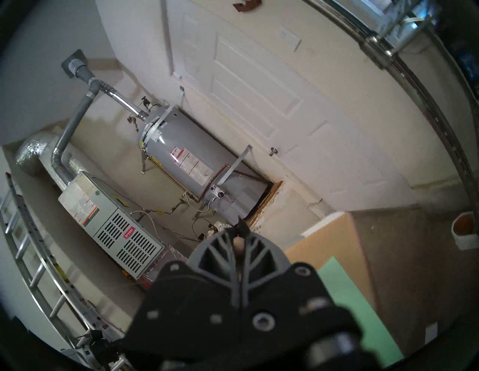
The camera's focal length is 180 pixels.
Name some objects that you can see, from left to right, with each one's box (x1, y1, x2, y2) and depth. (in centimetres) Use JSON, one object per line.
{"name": "gray vent pipe", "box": [51, 49, 148, 186], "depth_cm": 153.1}
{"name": "gray water heater", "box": [138, 106, 267, 225], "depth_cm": 180.8}
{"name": "white door", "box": [167, 0, 414, 210], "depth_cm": 113.7}
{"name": "cardboard box", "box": [285, 212, 378, 312], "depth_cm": 32.1}
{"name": "green paper sheet", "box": [318, 257, 403, 368], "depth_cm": 27.3}

